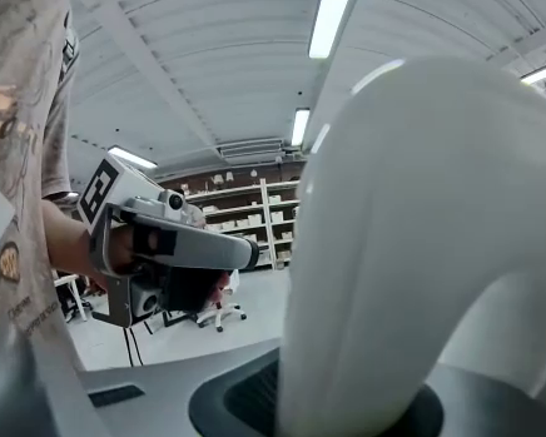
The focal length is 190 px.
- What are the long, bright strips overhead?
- They are ceiling lights.
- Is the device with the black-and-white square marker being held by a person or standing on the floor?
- Held by a person
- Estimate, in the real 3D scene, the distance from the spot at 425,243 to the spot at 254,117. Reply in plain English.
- It's about 3.59 metres.
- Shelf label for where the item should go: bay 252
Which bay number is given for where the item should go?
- The item should go in bay 252.
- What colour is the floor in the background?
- White or light grey
